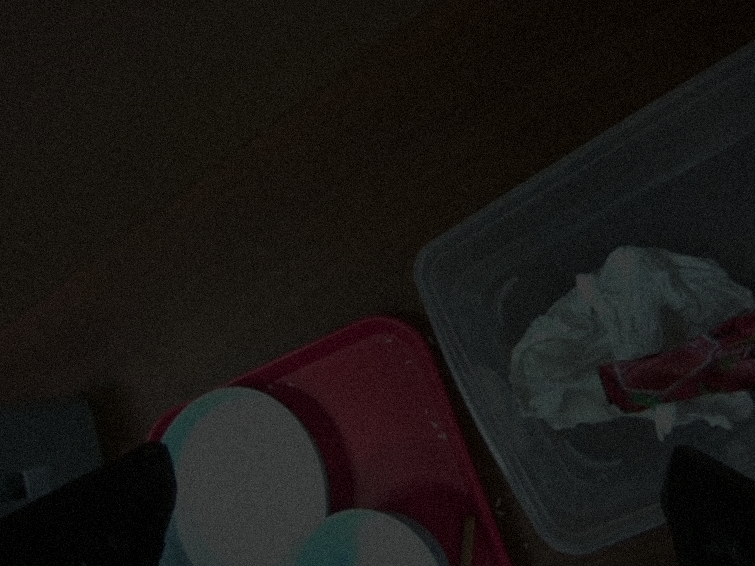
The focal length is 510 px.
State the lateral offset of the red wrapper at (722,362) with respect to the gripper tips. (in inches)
6.8 inches to the right

